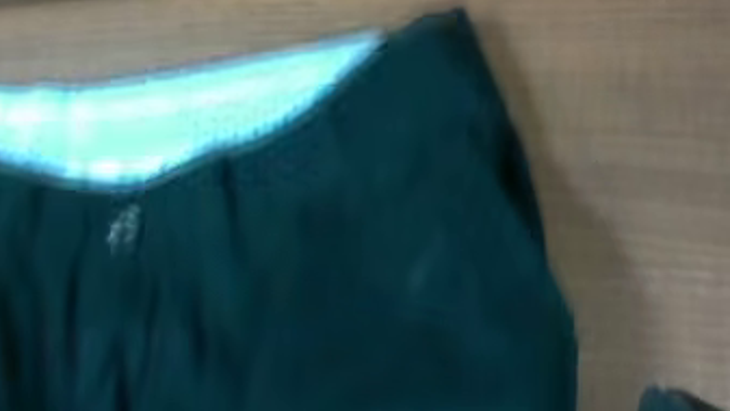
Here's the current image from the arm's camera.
Query: Find the shorts. Give the pixel, then the depth in centimeters.
Result: (167, 340), 31.3 cm
Query: Give me the direct distance from the surface at (267, 396) to the surface at (356, 35).
Result: 16.5 cm
